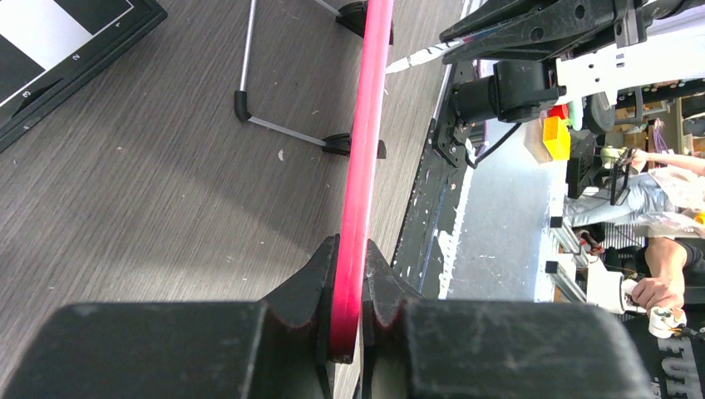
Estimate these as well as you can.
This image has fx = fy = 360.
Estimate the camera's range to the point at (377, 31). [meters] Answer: About 0.092 m.
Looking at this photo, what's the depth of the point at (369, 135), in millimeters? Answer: About 88 mm.
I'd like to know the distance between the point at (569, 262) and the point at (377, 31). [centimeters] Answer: About 101.6 cm.
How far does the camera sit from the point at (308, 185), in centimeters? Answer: About 35.8 cm.
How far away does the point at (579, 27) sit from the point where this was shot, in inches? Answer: About 8.1 in.
